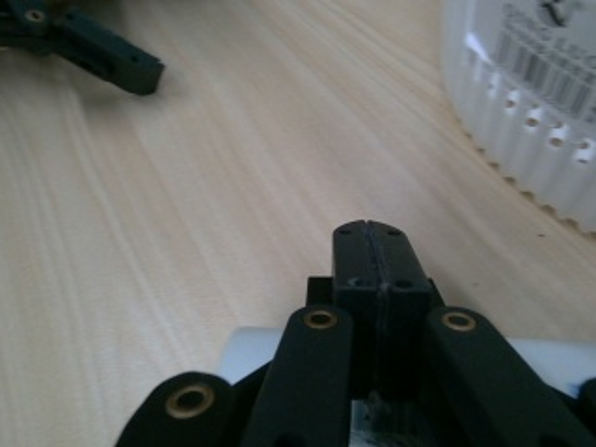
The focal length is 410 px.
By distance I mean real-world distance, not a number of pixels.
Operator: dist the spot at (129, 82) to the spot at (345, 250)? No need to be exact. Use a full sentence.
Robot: In the real scene, the spot at (129, 82) and the spot at (345, 250) are separated by 6 inches, point to point.
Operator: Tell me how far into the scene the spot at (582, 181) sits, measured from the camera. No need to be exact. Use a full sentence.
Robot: In camera coordinates, the spot at (582, 181) has a depth of 4 inches.
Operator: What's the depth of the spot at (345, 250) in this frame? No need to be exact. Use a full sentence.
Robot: In camera coordinates, the spot at (345, 250) has a depth of 4 inches.
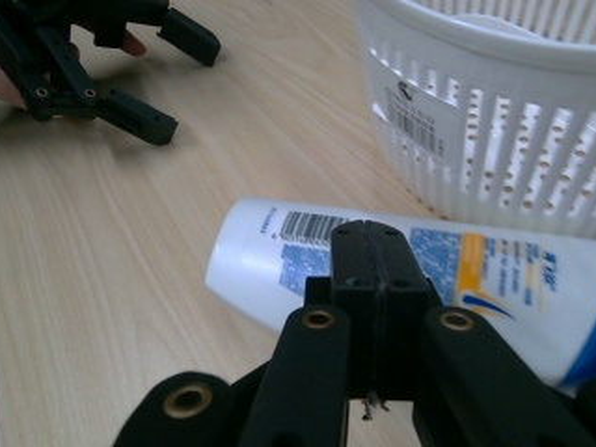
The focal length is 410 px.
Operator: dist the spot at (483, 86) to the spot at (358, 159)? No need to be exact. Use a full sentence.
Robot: In the real scene, the spot at (483, 86) and the spot at (358, 159) are separated by 4 inches, point to point.
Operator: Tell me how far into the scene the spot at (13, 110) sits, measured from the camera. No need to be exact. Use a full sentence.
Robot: In camera coordinates, the spot at (13, 110) has a depth of 13 inches.
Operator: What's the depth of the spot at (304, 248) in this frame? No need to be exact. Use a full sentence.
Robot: In camera coordinates, the spot at (304, 248) has a depth of 6 inches.
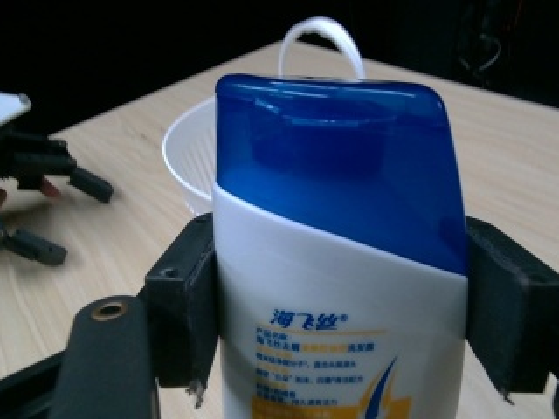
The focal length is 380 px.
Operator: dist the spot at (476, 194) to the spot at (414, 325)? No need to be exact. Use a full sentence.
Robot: In the real scene, the spot at (476, 194) and the spot at (414, 325) are separated by 11 inches, point to point.
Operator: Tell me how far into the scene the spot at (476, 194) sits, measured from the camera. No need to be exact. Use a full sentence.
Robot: In camera coordinates, the spot at (476, 194) has a depth of 13 inches.
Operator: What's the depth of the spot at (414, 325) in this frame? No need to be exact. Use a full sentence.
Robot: In camera coordinates, the spot at (414, 325) has a depth of 3 inches.
